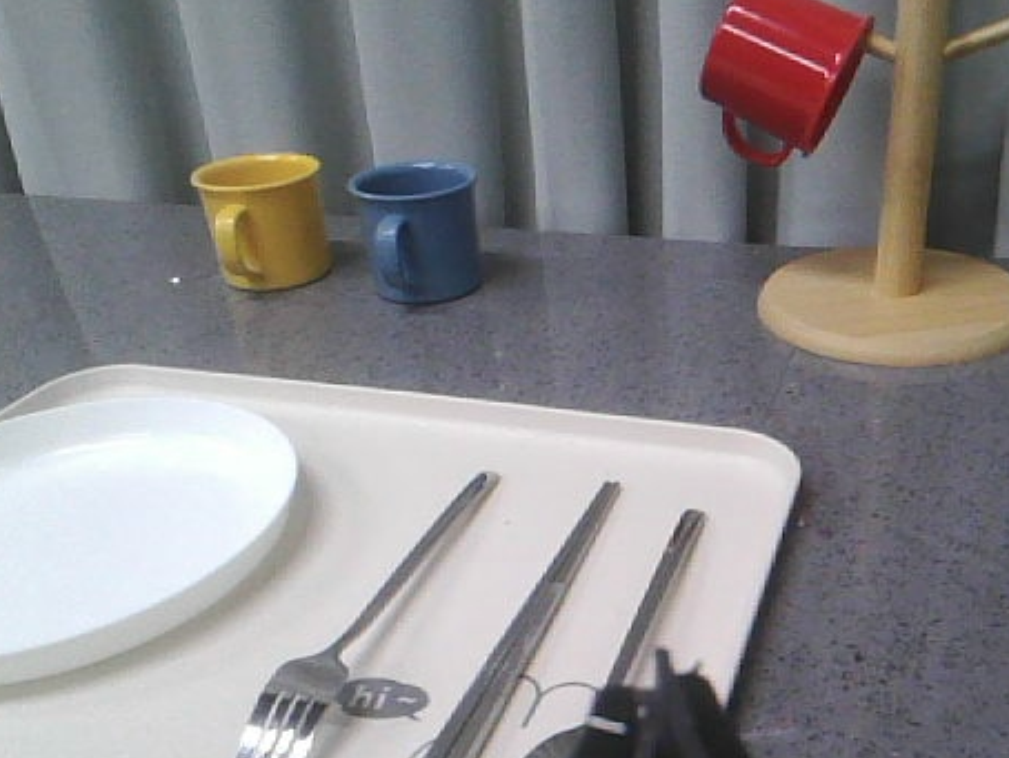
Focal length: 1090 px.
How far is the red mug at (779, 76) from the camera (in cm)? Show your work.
True span ≈ 6.9 cm
Opposite edges: (710, 50), (839, 99)
Apparent span = √((839 - 710)² + (99 - 50)²) = 138 px
Depth = focal length × true span / apparent span = 1090 × 6.9 / 138 = 54.5 cm
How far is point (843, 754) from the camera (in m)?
0.33
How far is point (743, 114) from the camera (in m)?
0.57
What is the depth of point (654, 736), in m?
0.10
